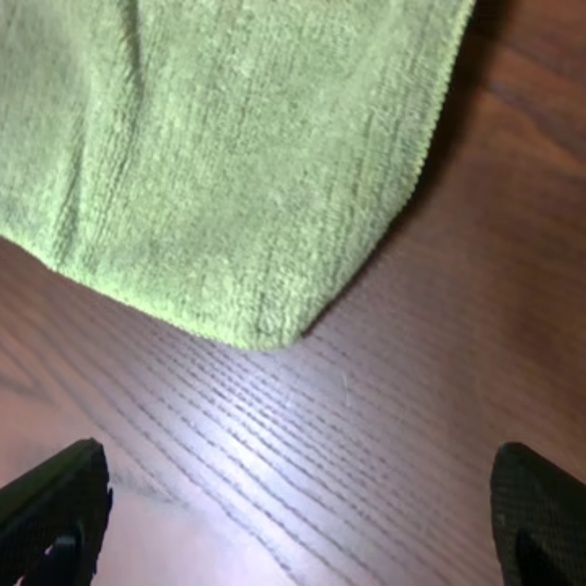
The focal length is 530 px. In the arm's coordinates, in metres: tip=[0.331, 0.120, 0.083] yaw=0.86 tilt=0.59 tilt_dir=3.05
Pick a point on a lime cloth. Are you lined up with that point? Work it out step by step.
Lime cloth: at (178, 139)
Going straight down, the gripper lands at: (396, 402)
Offset right in the picture ≈ -0.089 m
Offset up in the picture ≈ 0.103 m
Picture right, in the arm's axes = (cos(yaw), sin(yaw)) = (cos(0.86), sin(0.86)) = (0.652, 0.758)
Picture up, in the arm's axes = (-sin(yaw), cos(yaw)) = (-0.758, 0.652)
Move = offset right * picture right + offset up * picture up = -0.089 * (0.652, 0.758) + 0.103 * (-0.758, 0.652) = (-0.136, 0.000) m
Goal = tip + move = (0.331, 0.120) + (-0.136, 0.000) = (0.195, 0.120) m
Length of the move = sqrt((-0.136)^2 + 0.000^2) = 0.136 m
Lined up (within 0.02 m)? 0.136 >= 0.02, so no
